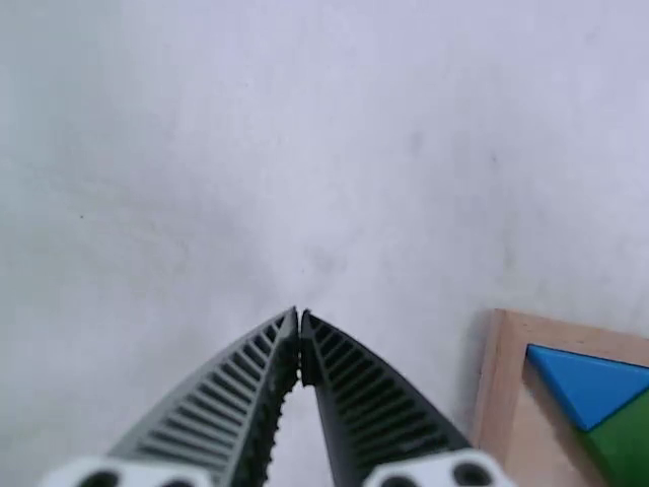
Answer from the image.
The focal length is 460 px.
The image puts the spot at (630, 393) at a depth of 150 millimetres.
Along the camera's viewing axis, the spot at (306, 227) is 157 millimetres out.
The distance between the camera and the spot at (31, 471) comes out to 149 millimetres.
